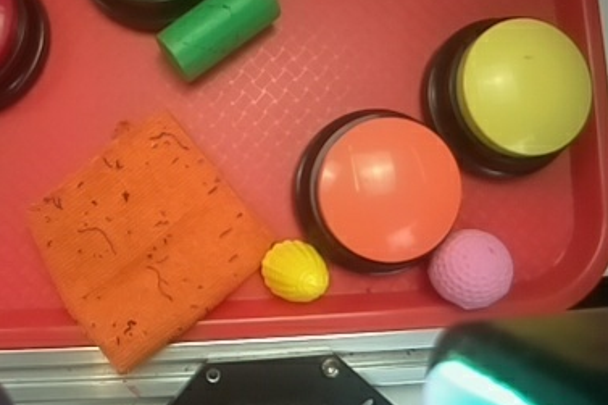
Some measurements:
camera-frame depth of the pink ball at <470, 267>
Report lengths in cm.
25.1cm
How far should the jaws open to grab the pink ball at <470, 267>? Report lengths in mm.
38mm
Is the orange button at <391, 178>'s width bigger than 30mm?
yes
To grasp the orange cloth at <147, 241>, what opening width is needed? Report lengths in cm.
10.0cm
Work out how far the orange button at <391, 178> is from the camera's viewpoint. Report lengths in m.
0.253m
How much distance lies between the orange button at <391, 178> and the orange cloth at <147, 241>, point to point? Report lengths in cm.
12.3cm
